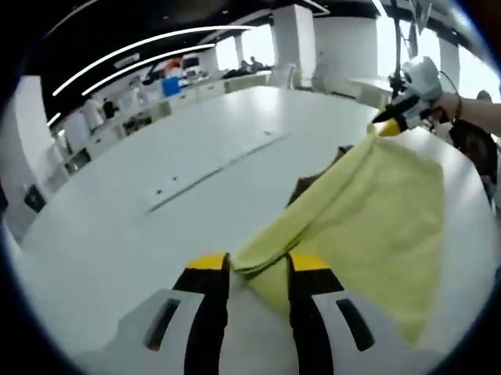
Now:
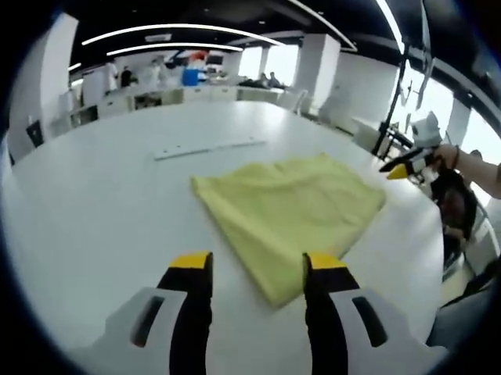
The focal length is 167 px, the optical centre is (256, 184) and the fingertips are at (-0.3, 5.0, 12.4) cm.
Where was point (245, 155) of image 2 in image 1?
[269, 160]
